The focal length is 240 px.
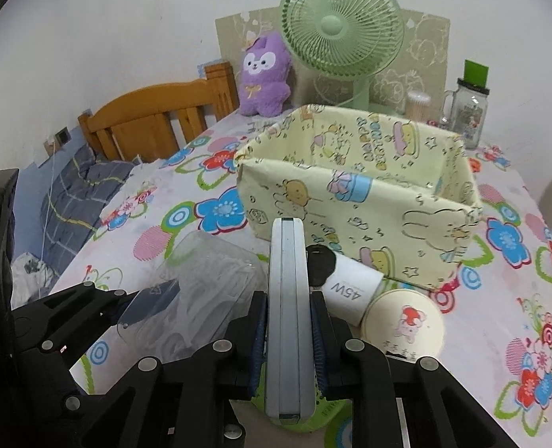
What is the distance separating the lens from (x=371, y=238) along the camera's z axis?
0.570 feet

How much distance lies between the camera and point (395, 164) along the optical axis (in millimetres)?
264

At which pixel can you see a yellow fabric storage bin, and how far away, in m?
(361,208), 0.160 m

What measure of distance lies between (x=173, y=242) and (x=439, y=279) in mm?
281

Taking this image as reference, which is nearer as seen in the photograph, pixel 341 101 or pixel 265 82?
pixel 265 82

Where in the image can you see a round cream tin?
(403,325)

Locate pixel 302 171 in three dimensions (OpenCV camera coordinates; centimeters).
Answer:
(1.8, -3.6, 16.5)

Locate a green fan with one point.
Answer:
[341, 25]

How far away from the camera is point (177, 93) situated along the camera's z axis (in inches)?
25.78

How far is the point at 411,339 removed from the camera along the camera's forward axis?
0.493 ft

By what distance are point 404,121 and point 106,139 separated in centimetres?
124.3

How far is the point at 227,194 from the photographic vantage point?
1.081ft

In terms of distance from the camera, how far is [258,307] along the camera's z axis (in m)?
0.102

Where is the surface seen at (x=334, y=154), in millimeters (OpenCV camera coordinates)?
(75, -91, 302)

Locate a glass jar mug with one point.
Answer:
(466, 113)

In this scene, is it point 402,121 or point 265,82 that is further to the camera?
point 265,82

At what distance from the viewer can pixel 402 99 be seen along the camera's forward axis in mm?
487

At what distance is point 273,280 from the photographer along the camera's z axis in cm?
12.1

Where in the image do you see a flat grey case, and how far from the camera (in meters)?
(287, 303), 0.109 meters

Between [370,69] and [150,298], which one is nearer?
[150,298]

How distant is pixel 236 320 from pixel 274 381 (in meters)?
0.029

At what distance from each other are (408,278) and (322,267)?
0.251ft

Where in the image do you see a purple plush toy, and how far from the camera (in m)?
(263, 73), 0.484 m
